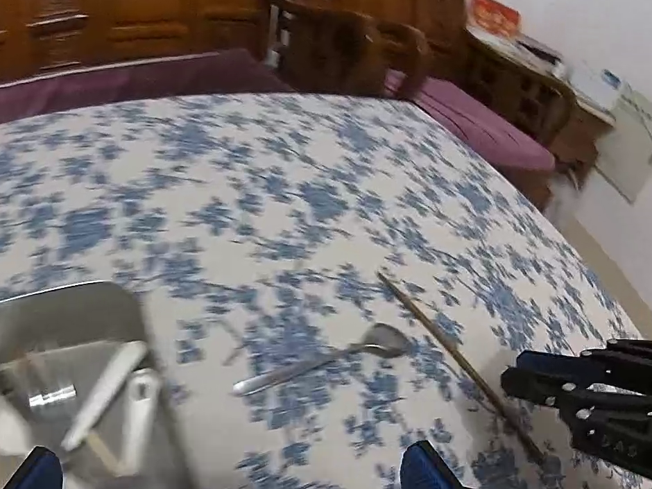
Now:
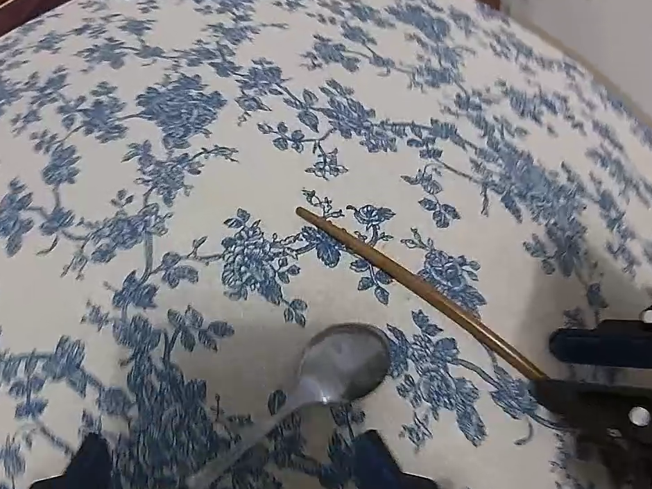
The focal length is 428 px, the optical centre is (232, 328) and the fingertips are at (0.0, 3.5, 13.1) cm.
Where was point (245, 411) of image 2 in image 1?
[338, 346]
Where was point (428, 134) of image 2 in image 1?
[454, 261]
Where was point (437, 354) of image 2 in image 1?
[432, 355]
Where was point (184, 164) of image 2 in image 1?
[321, 231]
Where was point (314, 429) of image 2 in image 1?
[368, 364]
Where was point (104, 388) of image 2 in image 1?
[264, 314]
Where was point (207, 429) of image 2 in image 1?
[316, 348]
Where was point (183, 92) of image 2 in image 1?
[325, 193]
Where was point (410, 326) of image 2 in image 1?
[422, 340]
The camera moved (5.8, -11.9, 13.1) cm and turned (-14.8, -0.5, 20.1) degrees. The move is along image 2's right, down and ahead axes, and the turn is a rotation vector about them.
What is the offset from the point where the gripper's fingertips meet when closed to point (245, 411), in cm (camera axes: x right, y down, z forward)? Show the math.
In image 1: (338, 346)
Lens distortion: small
Corrected for the turn = (338, 346) rotated by (14.8, 0.5, -20.1) degrees = (326, 196)
Shift in y = 196 − 411 = -215 px
Pixels from centre = 196 − 328 = -132 px
Depth = (focal length × move down − pixels from centre × move ahead) / shift = (428 × (-11.9) − (-132) × 13.1) / (-215) = (-5093.2 − (-1729.2)) / (-215) = -3364 / (-215) = 15.6 cm
Right of the camera = (x − centre x) × depth / focal length = (245 − 232) × 15.6 / 428 = 0.5 cm
Down from the camera = (y − centre y) × depth / focal length = (411 − 328) × 15.6 / 428 = 3.0 cm
Offset = (right, down, depth) − fingertips = (0.5, 3.0, 15.6) − (0.0, 3.5, 13.1) = (0.5, -0.5, 2.5) cm
If I closed now, would that point be between the fingertips? no
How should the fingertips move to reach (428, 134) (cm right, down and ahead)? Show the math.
In image 1: (454, 261)
Lens distortion: significant, but it mostly cancels in the depth
Corrected for the turn = (454, 261) rotated by (14.8, 0.5, -20.1) degrees = (421, 57)
Shift in y = 57 − 134 = -77 px
Pixels from centre = 57 − 328 = -271 px
Depth = (focal length × move down − pixels from centre × move ahead) / shift = (428 × (-11.9) − (-271) × 13.1) / (-77) = (-5093.2 − (-3550.1)) / (-77) = -1543.1 / (-77) = 20.0 cm
Right of the camera ≈ 10.8 cm
Down from the camera ≈ -10.7 cm
Offset = (right, down, depth) − fingertips = (10.8, -10.7, 20.0) − (0.0, 3.5, 13.1) = (10.8, -14.2, 6.9) cm
If I closed now, would that point be between the fingertips? no
